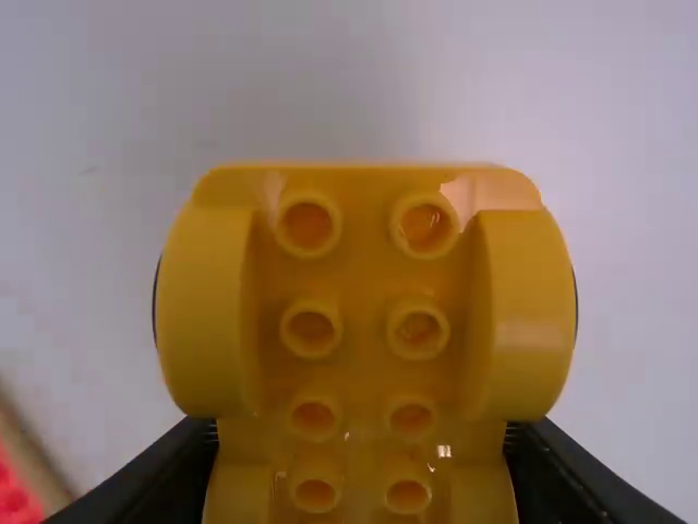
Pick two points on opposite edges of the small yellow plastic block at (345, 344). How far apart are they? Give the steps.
Physical size ≈ 6.0 cm
Edge pixels: (157, 344), (573, 344)
Size in pixels = 573 - 157 = 416 px
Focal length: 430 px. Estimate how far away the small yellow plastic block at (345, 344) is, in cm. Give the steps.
Depth = focal length * physical size / size in pixels = 430 * 6.0 / 416 = 6.2 cm
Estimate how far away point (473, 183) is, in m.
0.066
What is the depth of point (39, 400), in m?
0.193
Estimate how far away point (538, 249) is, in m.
0.062
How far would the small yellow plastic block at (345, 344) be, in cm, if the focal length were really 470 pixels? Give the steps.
Depth = focal length * physical size / size in pixels = 470 * 6.0 / 416 = 6.8 cm
